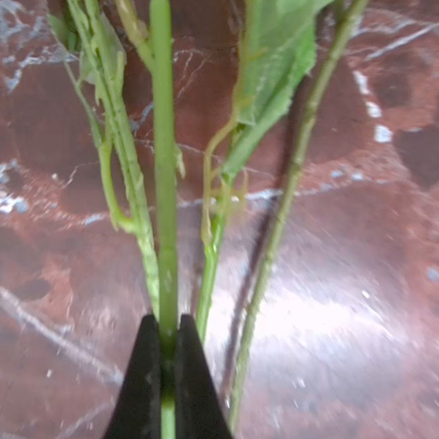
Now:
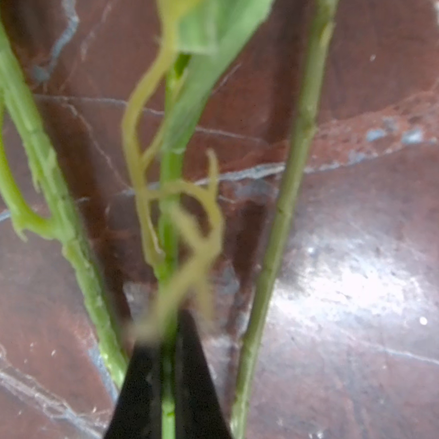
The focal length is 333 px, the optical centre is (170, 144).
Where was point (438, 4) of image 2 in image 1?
[368, 103]
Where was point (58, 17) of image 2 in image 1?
[148, 92]
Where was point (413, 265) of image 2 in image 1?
[357, 256]
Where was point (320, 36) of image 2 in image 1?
[308, 120]
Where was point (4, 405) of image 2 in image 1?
[65, 372]
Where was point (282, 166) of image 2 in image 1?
[281, 191]
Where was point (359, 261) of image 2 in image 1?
[325, 252]
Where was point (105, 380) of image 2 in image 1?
hidden
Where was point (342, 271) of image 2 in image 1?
[315, 259]
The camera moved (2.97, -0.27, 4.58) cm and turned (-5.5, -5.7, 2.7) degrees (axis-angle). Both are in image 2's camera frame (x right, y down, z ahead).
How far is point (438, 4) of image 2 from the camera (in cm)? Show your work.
Match in image 1: (368, 103)
Lens distortion: small, but non-square pixels can throw off triangulation
Depth by eye ≈ 6.8 cm
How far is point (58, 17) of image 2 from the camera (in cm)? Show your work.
Match in image 1: (148, 92)
Lens distortion: small, but non-square pixels can throw off triangulation
Depth by eye ≈ 7.8 cm
